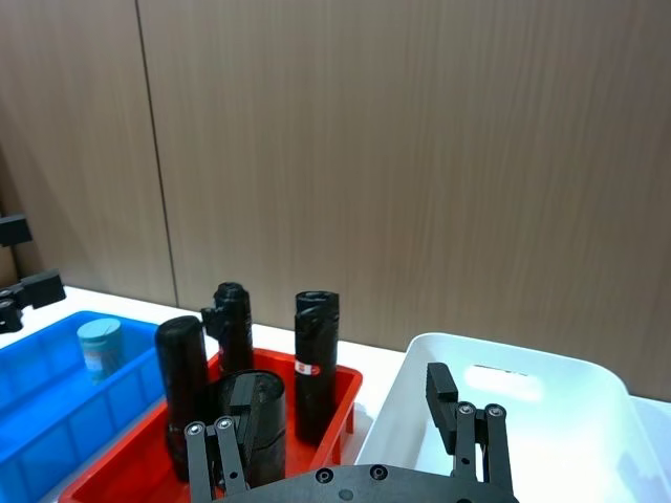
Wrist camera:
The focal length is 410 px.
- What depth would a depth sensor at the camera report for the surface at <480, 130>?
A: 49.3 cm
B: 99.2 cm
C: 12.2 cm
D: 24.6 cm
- A
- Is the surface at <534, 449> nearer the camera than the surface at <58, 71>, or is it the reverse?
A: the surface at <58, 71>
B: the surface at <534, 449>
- B
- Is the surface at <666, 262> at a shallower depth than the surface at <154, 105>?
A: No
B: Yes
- B
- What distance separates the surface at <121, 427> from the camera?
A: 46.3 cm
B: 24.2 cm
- A
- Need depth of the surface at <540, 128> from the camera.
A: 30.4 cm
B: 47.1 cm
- B
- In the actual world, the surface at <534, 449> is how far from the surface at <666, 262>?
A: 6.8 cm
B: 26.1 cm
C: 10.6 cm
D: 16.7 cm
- B
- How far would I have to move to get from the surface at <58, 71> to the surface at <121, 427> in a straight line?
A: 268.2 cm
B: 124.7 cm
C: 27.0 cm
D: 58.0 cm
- D
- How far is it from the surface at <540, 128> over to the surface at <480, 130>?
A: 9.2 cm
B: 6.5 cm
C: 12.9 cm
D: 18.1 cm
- B
